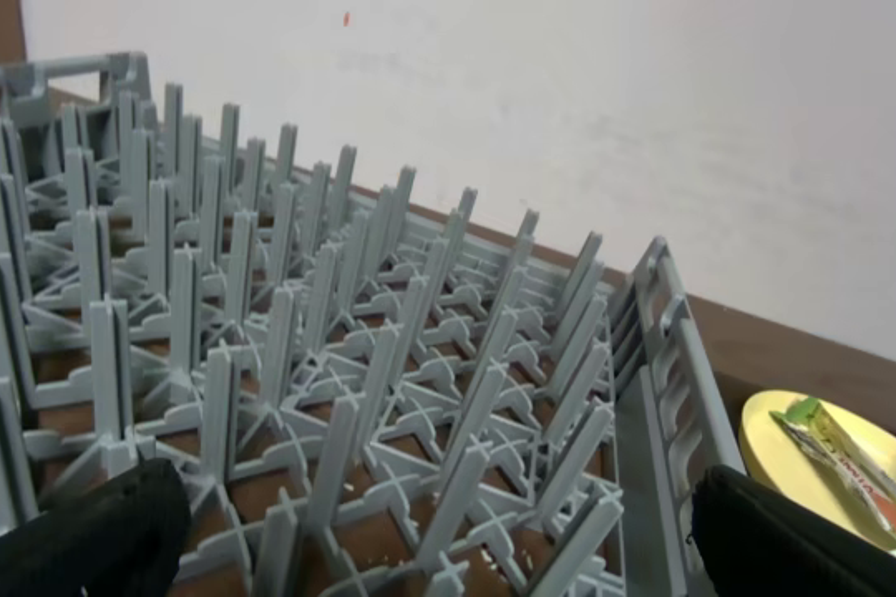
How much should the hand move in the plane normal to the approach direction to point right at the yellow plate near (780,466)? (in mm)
The gripper should go 246 mm right and 206 mm down.
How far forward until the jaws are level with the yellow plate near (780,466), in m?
0.223 m ahead.
